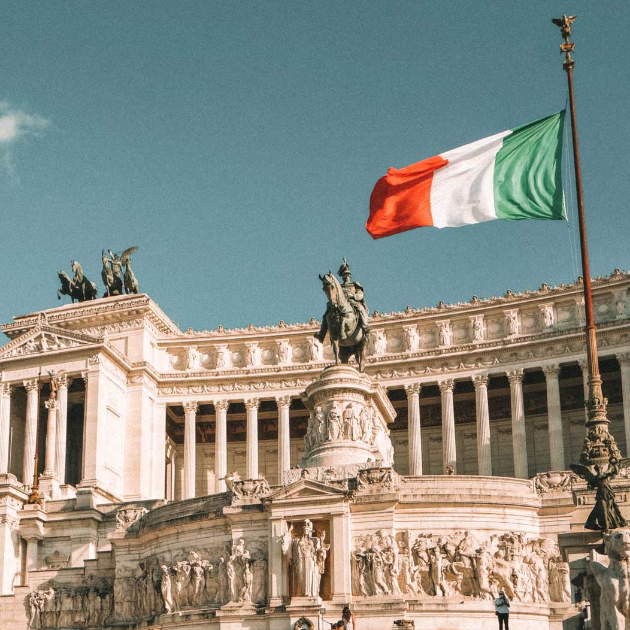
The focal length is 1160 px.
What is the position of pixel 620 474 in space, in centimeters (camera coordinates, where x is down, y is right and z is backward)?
(519, 995, -3789)

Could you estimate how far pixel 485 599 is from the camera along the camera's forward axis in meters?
40.0

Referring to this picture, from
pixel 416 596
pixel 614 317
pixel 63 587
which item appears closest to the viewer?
pixel 416 596

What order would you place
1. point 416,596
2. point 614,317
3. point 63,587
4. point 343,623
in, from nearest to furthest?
1. point 343,623
2. point 416,596
3. point 63,587
4. point 614,317

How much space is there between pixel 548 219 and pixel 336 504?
527 inches

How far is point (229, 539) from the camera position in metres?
43.0

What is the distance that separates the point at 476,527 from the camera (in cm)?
4148

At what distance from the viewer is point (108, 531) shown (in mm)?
61647

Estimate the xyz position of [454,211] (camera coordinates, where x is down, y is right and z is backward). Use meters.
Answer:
(-3.31, 4.49, -37.32)

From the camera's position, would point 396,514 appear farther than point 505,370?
No

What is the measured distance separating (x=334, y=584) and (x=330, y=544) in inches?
57.2

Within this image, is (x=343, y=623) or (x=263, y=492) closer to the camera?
(x=343, y=623)

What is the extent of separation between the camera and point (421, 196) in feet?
126

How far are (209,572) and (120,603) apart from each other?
585cm

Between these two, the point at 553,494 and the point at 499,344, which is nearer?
the point at 553,494

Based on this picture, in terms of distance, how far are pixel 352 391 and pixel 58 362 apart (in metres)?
35.9

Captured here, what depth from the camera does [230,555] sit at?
42.4 m

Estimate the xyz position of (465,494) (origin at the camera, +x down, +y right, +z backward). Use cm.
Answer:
(642, 537, -4151)

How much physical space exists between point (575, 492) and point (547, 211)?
8541 mm

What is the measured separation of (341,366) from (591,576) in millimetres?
25121

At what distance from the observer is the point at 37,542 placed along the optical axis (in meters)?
62.0

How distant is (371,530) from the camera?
41.1 m

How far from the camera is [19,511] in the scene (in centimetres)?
6228
